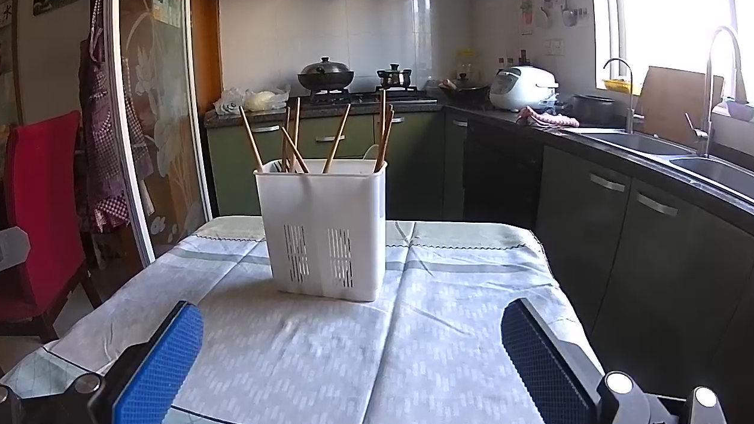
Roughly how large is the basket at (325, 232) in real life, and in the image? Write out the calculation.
Real size ≈ 16.2 cm
Edges: (320, 160), (320, 295)
Size in pixels = 295 − 160 = 135 px
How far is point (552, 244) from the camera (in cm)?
108.0
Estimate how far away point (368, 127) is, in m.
1.88
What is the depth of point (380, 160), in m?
0.39
